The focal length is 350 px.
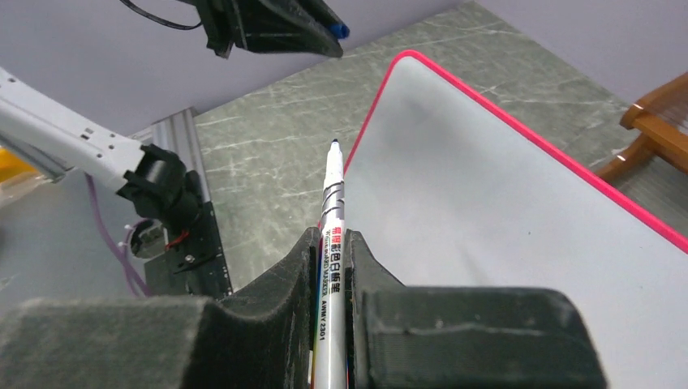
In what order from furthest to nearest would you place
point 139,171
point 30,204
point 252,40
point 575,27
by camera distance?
1. point 30,204
2. point 575,27
3. point 139,171
4. point 252,40

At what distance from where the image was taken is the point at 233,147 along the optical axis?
2.260ft

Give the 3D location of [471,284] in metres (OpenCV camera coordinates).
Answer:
(0.104, 0.078, 0.300)

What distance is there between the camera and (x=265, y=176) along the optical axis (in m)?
0.632

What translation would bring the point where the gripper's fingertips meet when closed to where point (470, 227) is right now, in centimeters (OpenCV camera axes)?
(10.6, 1.0, 14.5)

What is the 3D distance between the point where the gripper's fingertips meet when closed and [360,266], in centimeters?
4.9

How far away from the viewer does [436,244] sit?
316 mm

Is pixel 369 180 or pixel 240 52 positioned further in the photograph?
pixel 240 52

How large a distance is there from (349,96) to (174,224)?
0.403 metres

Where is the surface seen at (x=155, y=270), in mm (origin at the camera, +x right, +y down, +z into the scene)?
(-308, 122, 551)

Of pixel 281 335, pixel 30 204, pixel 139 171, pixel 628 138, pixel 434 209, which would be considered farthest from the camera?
pixel 30 204

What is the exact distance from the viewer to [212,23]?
24.5 centimetres

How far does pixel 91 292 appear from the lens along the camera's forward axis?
55.2 centimetres

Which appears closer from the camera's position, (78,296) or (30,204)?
(78,296)

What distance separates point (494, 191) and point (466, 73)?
1.610ft

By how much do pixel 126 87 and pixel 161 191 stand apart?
1.133ft

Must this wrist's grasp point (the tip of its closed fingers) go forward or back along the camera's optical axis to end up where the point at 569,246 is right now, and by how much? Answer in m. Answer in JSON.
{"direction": "forward", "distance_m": 0.090}

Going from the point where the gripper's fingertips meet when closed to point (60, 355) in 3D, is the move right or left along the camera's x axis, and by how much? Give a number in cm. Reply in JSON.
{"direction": "left", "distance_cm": 2.0}

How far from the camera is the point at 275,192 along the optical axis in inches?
23.87

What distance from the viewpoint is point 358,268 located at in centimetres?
9.9

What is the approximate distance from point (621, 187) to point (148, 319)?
61.8cm

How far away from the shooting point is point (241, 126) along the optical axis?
72.1cm

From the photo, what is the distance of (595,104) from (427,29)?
384 millimetres

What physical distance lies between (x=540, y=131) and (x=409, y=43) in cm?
35.5

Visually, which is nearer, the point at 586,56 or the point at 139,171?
the point at 139,171

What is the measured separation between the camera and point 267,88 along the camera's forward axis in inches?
30.44

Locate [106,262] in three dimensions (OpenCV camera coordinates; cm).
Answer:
(-40.5, 11.5, 57.9)
